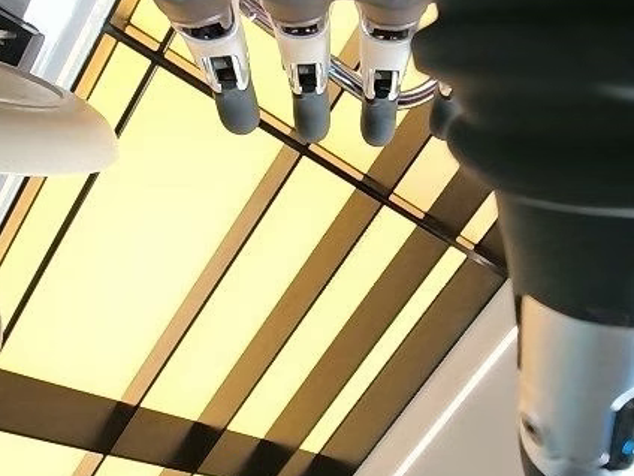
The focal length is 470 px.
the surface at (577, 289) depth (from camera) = 64mm
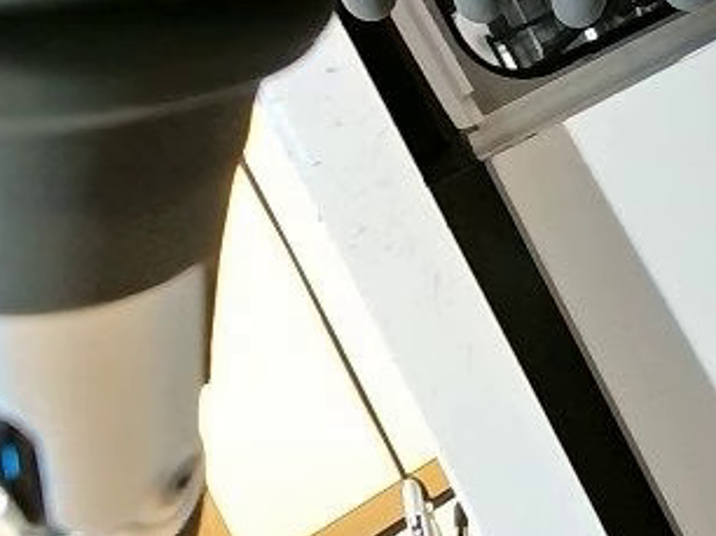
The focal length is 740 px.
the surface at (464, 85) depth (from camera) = 290mm
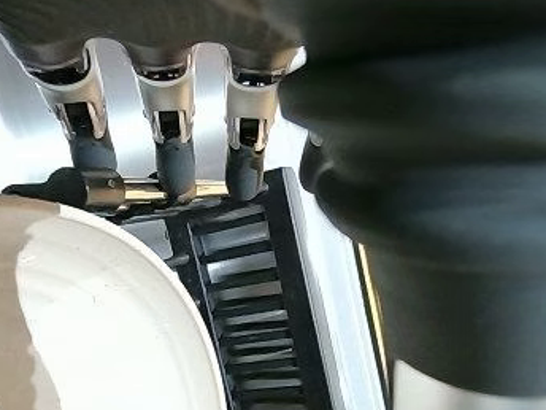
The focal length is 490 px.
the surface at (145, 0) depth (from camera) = 82mm
